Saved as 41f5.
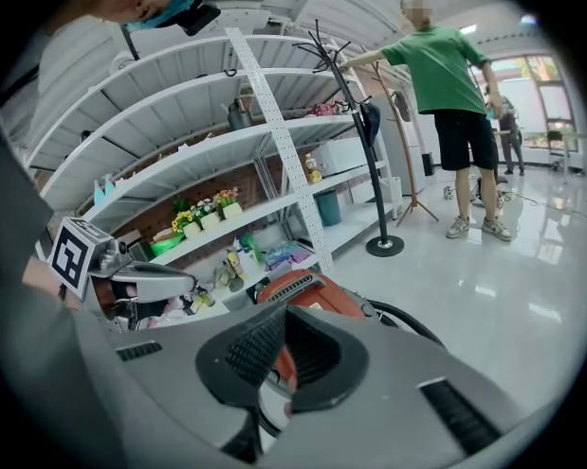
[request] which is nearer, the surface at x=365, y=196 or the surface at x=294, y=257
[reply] The surface at x=294, y=257.
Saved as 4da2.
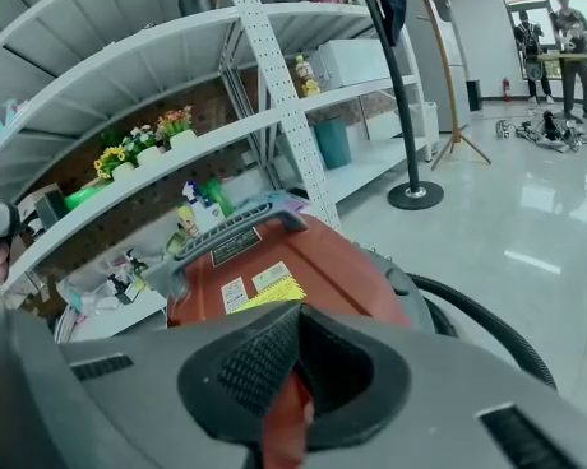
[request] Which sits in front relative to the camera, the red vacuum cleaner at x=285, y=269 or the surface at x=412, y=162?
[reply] The red vacuum cleaner at x=285, y=269.
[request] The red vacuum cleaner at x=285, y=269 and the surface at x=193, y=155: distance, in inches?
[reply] 22.3 in.
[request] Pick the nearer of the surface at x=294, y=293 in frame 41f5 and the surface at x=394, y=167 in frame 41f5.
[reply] The surface at x=294, y=293 in frame 41f5.
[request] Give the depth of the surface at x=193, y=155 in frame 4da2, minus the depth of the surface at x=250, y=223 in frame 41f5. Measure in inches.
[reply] -31.6 in.
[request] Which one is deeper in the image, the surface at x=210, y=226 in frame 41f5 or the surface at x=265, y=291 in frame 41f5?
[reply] The surface at x=210, y=226 in frame 41f5.
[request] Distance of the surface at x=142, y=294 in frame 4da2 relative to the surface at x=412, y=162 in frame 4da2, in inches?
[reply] 54.0 in.
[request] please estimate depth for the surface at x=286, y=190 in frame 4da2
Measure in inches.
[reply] 52.6 in.
